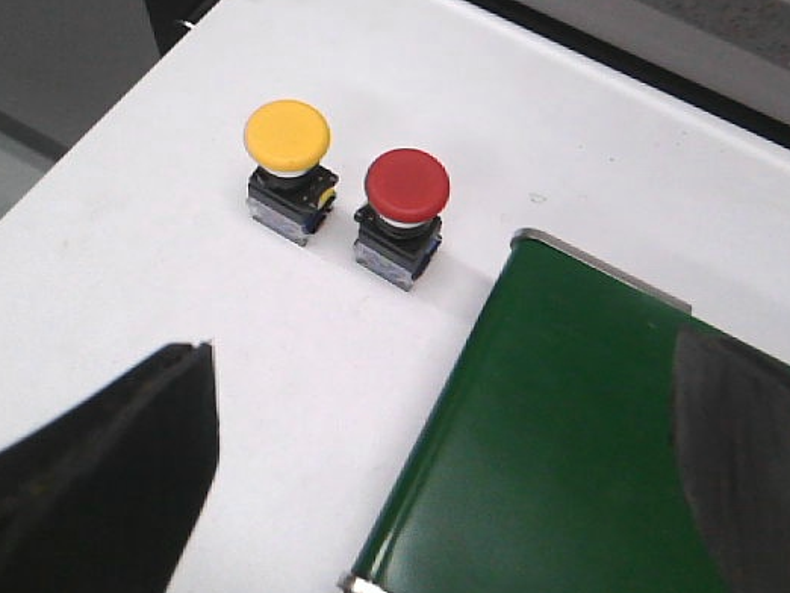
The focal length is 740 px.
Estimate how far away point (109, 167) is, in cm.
39.2
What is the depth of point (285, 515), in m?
0.319
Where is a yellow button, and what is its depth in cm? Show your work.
Pixel: (285, 135)
Edge pixels: (245, 136), (329, 136)
Apparent size = 329 - 245 = 84 px
Real size ≈ 3.6 cm
Depth = focal length × real size / apparent size = 740 × 3.6 / 84 = 31.7 cm
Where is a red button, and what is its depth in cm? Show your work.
Pixel: (406, 182)
Edge pixels: (365, 186), (448, 186)
Apparent size = 448 - 365 = 83 px
Real size ≈ 3.6 cm
Depth = focal length × real size / apparent size = 740 × 3.6 / 83 = 32.1 cm
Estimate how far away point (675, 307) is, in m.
0.317
